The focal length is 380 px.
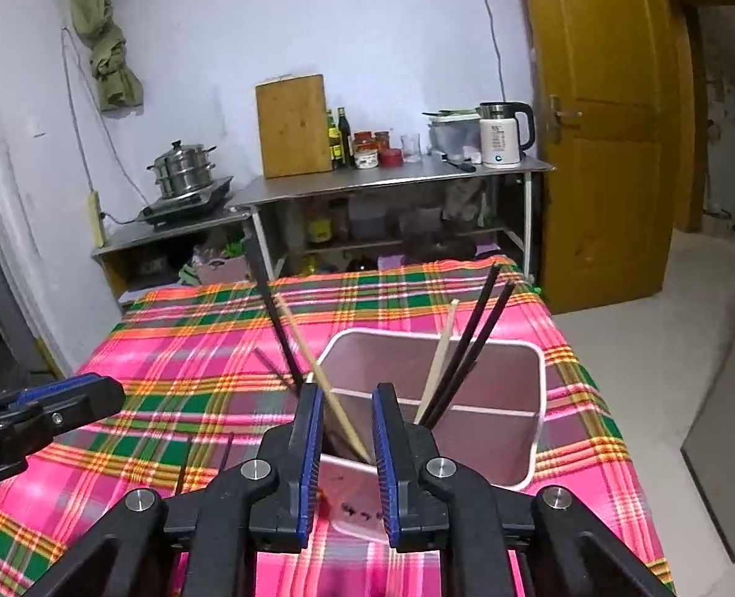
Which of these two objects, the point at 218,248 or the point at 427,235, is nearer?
the point at 218,248

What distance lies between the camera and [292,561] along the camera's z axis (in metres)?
0.246

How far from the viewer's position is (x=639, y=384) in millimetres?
1182

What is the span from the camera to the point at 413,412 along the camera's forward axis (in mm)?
236

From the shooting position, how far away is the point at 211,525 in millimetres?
59

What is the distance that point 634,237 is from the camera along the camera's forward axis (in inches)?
57.62

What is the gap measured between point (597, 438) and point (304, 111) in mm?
1572

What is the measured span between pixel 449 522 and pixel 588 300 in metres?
1.862

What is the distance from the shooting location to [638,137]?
1.234 m

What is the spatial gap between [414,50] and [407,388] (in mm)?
1608

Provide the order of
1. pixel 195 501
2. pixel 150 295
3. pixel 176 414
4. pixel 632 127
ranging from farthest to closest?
pixel 632 127
pixel 150 295
pixel 176 414
pixel 195 501

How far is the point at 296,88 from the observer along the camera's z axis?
1.432m

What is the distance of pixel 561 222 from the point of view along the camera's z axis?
4.630 feet

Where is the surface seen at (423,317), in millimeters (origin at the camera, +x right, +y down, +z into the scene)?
(80, 26, 535)

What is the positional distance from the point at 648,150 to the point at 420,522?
1.873 meters

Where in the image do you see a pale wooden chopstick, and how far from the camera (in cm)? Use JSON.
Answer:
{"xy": [338, 409], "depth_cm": 25.4}

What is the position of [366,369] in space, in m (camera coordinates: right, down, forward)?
(0.000, 0.055, 0.292)

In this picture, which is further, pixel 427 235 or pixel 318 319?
pixel 427 235
